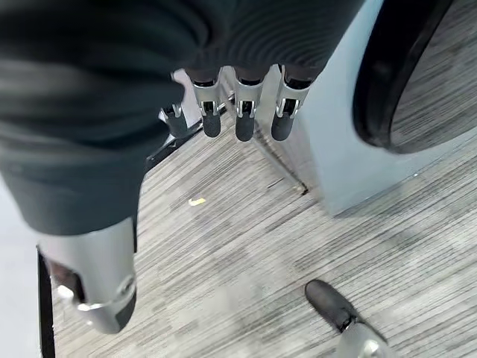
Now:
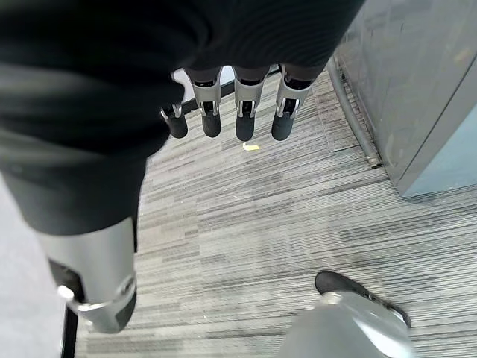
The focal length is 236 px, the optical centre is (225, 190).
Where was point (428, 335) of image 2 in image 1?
[398, 345]
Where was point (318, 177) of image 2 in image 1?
[261, 215]
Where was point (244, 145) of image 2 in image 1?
[190, 201]
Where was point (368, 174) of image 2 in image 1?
[300, 201]
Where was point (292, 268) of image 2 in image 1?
[262, 314]
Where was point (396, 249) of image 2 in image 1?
[344, 266]
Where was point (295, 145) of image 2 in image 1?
[234, 190]
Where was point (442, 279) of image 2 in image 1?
[391, 283]
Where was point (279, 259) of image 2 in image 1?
[248, 308]
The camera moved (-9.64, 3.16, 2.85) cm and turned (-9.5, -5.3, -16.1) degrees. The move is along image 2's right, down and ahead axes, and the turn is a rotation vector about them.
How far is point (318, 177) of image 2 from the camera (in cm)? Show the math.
Same point in image 1: (261, 215)
Lens distortion: small
Without the rotation = (261, 215) rotated by (9.5, 5.3, 16.1) degrees = (280, 189)
Parallax in x = 280 - 318 = -38 px
Pixels from centre = 280 - 225 = 55 px
Depth = (focal length * move right - pixels from centre * move ahead) / parallax = (236 * (-9.64) - 55 * 2.85) / (-38) = (-2275.04 - 156.75) / (-38) = -2431.79 / (-38) = 64.0 cm
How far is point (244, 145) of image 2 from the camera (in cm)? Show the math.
Same point in image 1: (190, 201)
Lens distortion: small
Without the rotation = (190, 201) rotated by (9.5, 5.3, 16.1) degrees = (215, 155)
Parallax in x = 215 - 244 = -29 px
Pixels from centre = 215 - 225 = -10 px
Depth = (focal length * move right - pixels from centre * move ahead) / parallax = (236 * (-9.64) - (-10) * 2.85) / (-29) = (-2275.04 - (-28.5)) / (-29) = -2246.54 / (-29) = 77.5 cm
